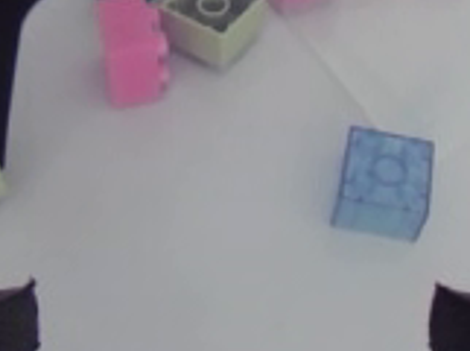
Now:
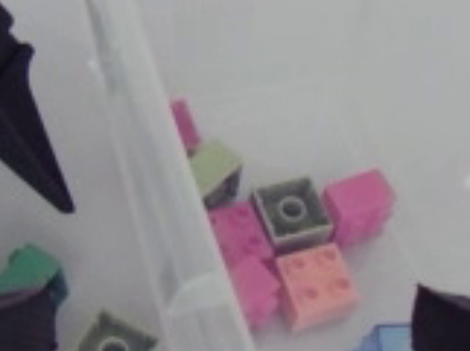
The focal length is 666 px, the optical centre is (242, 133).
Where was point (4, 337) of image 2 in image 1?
on the gripper
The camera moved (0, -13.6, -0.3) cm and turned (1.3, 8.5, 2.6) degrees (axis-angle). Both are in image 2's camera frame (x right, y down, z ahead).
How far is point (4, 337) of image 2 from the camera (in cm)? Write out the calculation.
In image 1: it moves with the camera, so can't triangulate
Depth: about 8.7 cm
